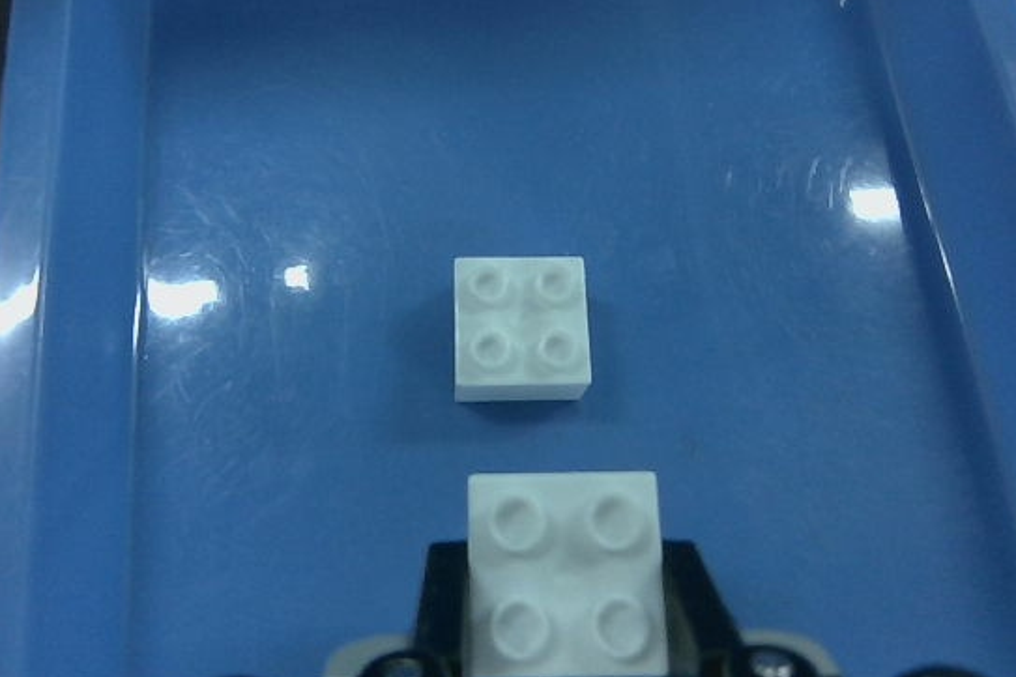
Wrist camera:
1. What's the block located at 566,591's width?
0.031 m
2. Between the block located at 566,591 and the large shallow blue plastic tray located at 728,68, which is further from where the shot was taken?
the large shallow blue plastic tray
